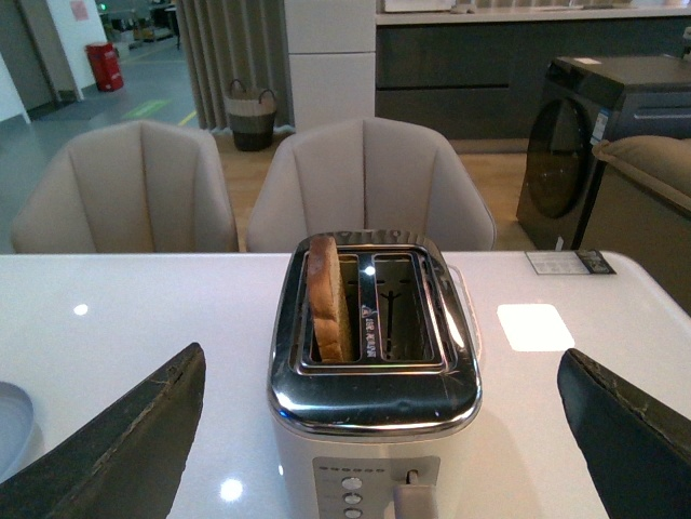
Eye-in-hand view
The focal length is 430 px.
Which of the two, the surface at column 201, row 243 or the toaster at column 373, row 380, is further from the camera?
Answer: surface at column 201, row 243
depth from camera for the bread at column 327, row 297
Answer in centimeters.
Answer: 32.4
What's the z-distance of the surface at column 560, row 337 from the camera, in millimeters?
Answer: 600
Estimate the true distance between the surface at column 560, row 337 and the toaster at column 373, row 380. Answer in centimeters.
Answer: 42.1
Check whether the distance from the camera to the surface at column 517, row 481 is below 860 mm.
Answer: Yes
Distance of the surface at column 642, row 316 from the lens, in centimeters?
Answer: 63.6
